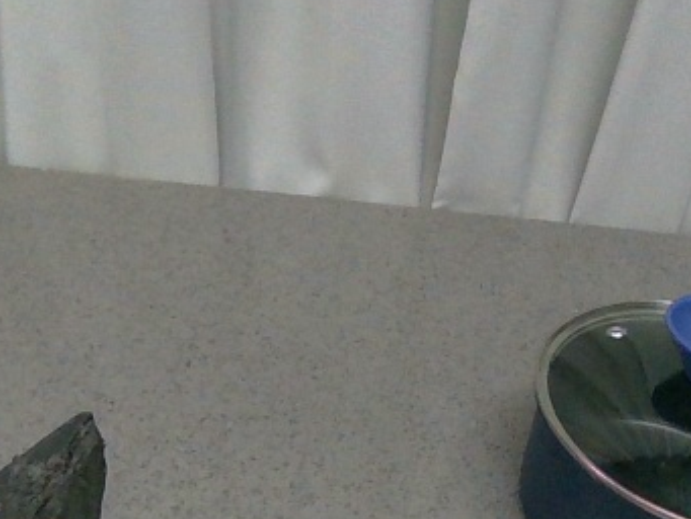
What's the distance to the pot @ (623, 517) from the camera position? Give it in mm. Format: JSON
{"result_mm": 355}

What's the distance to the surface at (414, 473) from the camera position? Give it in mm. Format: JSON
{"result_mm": 466}

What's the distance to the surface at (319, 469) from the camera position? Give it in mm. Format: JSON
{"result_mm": 465}

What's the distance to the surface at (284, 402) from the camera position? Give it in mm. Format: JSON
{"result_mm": 514}

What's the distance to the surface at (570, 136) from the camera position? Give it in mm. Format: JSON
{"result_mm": 705}

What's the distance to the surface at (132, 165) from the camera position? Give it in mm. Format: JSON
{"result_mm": 760}

